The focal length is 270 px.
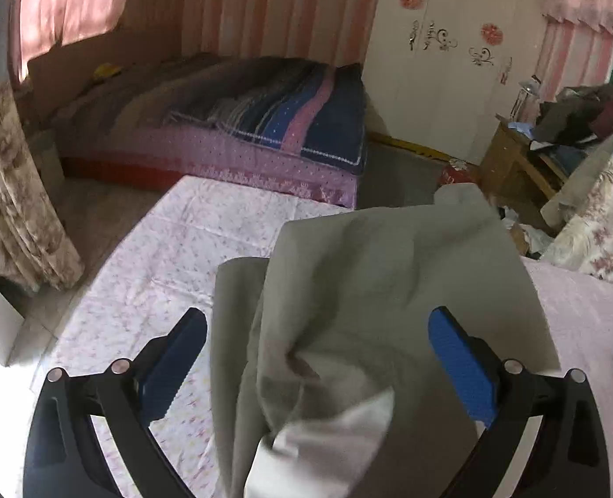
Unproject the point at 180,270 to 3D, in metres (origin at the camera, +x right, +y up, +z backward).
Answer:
(-0.133, -0.024, -0.266)

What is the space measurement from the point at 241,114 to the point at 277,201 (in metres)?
0.904

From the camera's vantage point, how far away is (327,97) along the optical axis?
1.405 metres

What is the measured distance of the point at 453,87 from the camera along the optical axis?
5.923 ft

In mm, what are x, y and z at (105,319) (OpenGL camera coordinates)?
(-201, -73, -210)

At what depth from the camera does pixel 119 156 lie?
47.97 inches

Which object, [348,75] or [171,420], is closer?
[171,420]

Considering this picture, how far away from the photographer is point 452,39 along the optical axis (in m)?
1.502

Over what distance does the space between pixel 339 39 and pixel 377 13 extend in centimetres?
73.8

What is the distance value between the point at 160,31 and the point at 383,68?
2.421m

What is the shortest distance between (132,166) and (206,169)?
1.697 feet

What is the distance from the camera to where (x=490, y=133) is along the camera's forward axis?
1.985 m

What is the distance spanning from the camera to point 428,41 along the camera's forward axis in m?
1.579

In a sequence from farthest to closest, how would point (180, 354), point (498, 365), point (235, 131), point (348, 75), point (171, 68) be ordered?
1. point (348, 75)
2. point (171, 68)
3. point (235, 131)
4. point (180, 354)
5. point (498, 365)

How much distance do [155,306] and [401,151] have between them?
249.2 cm

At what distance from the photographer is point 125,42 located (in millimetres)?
1554

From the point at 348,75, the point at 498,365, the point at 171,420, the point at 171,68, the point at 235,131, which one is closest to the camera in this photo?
the point at 498,365

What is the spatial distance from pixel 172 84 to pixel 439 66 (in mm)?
2088

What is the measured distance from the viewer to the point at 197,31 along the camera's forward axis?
7.226 ft

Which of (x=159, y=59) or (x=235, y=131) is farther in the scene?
(x=159, y=59)

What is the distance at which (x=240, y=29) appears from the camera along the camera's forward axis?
7.177ft

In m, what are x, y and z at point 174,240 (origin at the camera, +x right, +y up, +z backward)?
(-0.154, 0.008, -0.293)
